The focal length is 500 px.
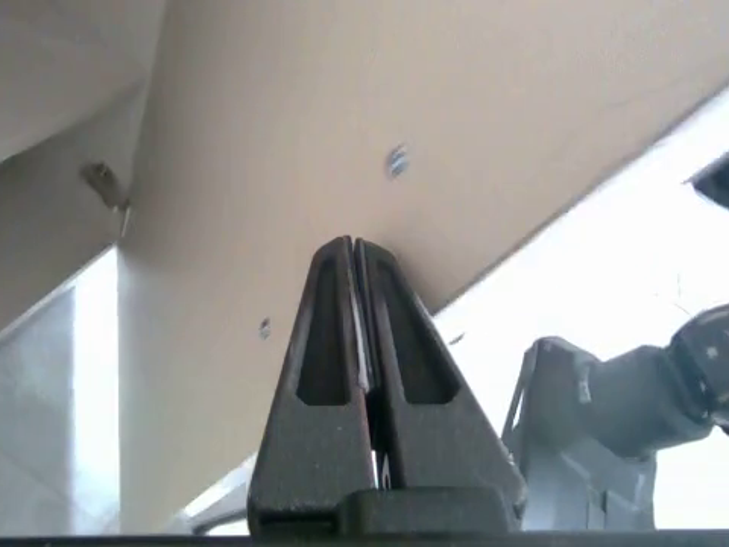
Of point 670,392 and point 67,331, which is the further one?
point 67,331

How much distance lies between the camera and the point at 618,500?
0.402 m

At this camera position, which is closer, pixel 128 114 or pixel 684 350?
pixel 684 350

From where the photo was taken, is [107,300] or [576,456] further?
[107,300]

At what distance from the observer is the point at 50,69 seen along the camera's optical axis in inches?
15.90

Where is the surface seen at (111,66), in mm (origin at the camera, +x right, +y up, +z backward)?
(-235, 193, -440)

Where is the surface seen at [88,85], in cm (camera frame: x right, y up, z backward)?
(-24.2, 16.5, -41.4)

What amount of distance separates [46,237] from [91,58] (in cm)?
26.7

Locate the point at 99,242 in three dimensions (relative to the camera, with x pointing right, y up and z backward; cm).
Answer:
(-35.1, 4.2, -62.5)

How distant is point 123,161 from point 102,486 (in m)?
0.423

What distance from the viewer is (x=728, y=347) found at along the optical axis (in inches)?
13.91

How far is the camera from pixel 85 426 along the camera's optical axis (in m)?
0.636

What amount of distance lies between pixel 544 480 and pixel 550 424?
0.043 metres

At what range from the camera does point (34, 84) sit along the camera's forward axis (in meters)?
0.387

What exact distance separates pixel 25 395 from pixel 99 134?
35.8 centimetres

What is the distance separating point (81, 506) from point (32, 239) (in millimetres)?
347

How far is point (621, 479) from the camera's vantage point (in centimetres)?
40.6

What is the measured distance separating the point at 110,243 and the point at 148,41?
0.289m

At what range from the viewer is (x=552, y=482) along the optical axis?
15.49 inches

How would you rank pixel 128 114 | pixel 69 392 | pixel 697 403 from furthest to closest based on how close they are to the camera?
1. pixel 69 392
2. pixel 128 114
3. pixel 697 403

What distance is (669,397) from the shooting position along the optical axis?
0.374 m

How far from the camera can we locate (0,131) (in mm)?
346

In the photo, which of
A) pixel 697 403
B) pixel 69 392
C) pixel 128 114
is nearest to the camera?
pixel 697 403
